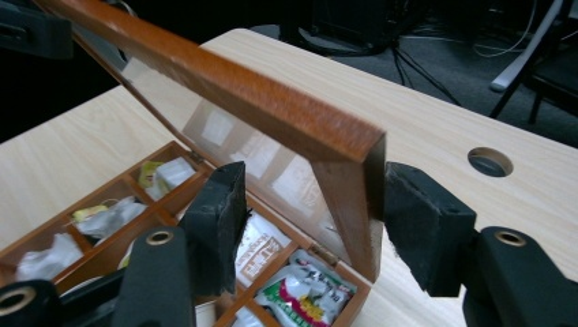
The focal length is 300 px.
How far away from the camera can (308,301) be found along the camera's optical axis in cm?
21.8

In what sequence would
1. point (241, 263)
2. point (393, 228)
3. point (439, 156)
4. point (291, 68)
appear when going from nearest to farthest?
point (393, 228) → point (241, 263) → point (439, 156) → point (291, 68)

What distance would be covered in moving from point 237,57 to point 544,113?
144.3 cm

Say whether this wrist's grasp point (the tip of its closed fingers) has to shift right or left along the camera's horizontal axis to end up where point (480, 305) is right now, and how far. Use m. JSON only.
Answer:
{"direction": "right", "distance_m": 0.032}

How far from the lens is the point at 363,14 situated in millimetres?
1518

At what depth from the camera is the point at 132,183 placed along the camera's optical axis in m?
0.298

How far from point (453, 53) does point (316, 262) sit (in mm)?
1866

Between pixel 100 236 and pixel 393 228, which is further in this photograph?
pixel 100 236

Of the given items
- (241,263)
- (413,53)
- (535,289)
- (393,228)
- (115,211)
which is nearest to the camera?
(535,289)

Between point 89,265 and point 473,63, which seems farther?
point 473,63

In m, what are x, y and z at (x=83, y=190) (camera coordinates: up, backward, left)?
(-0.033, -0.364, 0.253)

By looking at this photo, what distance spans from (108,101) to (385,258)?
1.580ft

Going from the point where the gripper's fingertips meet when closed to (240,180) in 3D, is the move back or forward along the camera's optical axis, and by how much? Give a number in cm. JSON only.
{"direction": "back", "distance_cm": 2.5}

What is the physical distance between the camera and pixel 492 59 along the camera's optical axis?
1633 mm

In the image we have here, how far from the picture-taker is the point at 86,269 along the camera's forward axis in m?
0.248

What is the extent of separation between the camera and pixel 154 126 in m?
0.437

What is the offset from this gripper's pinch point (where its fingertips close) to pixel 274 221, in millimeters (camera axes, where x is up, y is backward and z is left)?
(-44, -146, 21)

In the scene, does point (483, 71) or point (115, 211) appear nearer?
point (115, 211)

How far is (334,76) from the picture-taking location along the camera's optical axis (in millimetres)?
500

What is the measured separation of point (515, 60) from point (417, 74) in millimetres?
513

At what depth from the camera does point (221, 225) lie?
2.77 inches

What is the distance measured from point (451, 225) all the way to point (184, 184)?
267mm

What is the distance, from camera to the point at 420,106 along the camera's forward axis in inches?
17.16

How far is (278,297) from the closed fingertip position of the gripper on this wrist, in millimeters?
144

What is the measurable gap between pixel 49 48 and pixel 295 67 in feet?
1.313

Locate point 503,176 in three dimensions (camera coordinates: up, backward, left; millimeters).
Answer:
(-16, -350, -256)

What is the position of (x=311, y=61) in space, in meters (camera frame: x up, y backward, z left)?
(0.183, -0.536, -0.042)
